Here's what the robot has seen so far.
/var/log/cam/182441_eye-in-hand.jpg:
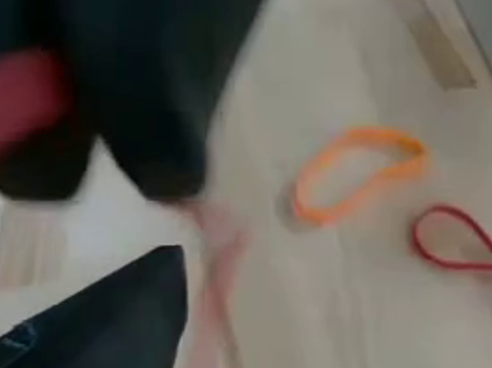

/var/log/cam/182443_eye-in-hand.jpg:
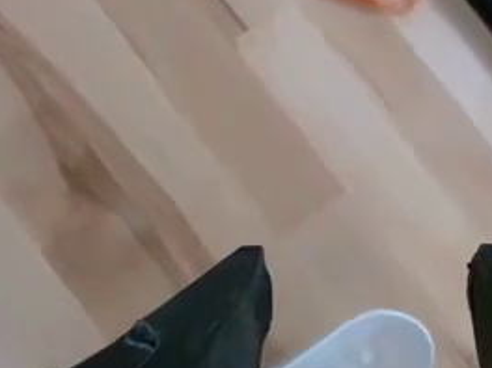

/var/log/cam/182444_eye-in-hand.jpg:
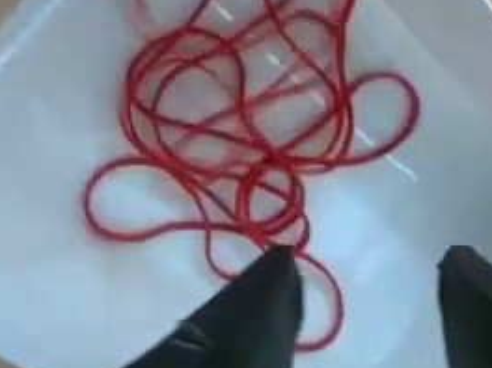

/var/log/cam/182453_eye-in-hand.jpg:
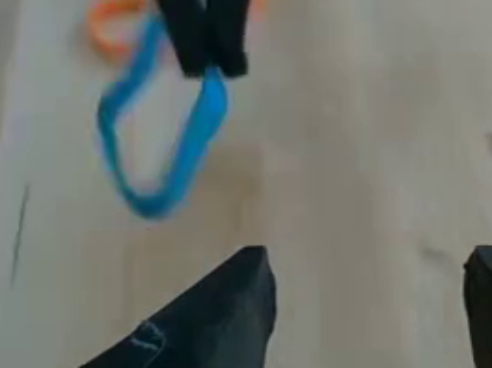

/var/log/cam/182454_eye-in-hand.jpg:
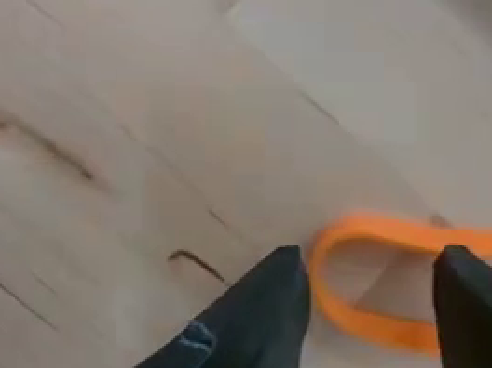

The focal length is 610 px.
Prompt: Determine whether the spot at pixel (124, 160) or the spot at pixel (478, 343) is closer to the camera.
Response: Closer: the spot at pixel (478, 343)

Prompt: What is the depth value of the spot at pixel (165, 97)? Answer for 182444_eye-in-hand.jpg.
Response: I'd say 7.8 in.

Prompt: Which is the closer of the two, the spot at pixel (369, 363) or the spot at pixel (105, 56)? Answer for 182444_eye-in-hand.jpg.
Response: The spot at pixel (105, 56) is in front.

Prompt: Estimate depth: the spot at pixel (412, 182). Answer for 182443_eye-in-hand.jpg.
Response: 12.3 in or so.

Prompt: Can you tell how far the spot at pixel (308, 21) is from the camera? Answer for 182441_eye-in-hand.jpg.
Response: It's 14.1 in away.

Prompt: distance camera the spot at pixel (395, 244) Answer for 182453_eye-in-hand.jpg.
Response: Estimated at 7.9 in.

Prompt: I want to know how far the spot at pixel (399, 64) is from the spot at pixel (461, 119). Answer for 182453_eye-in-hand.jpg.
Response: 1.4 in or so.

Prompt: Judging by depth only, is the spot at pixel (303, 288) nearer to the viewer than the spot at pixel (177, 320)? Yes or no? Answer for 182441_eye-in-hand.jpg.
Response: No.

